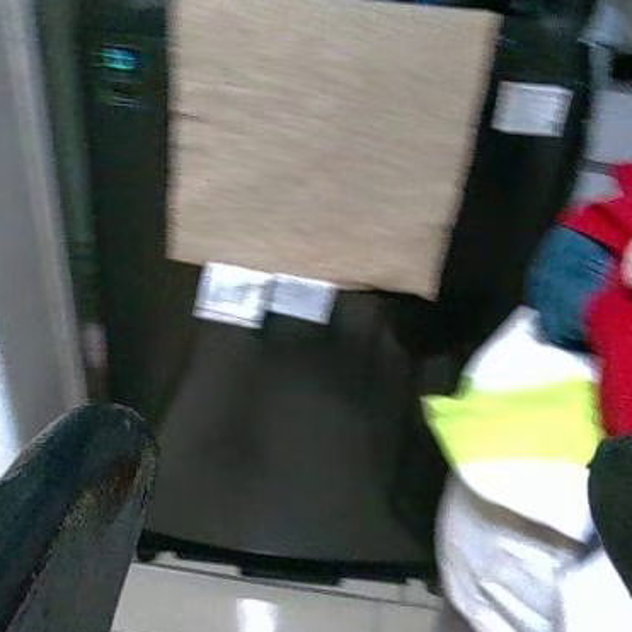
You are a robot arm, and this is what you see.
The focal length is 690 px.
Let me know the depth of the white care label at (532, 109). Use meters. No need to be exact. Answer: The white care label at (532, 109) sits about 0.66 m away.
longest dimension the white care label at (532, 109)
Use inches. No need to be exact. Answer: It comes to about 3 in.
